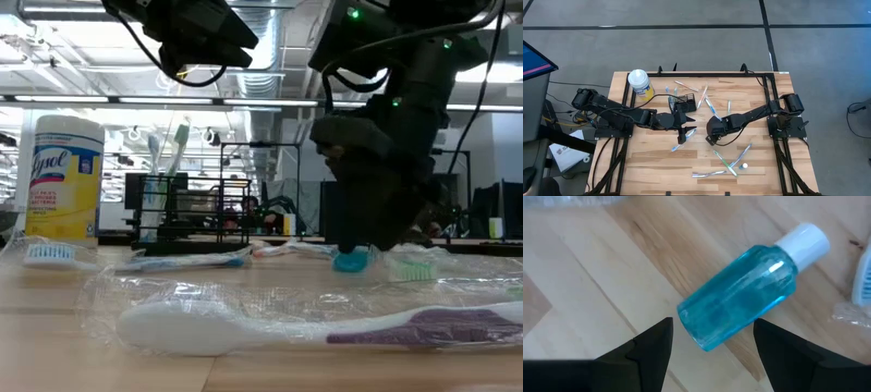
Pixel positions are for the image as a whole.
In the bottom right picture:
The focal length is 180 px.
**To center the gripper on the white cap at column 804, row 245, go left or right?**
right

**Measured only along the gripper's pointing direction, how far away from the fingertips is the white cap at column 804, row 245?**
around 0.8 centimetres

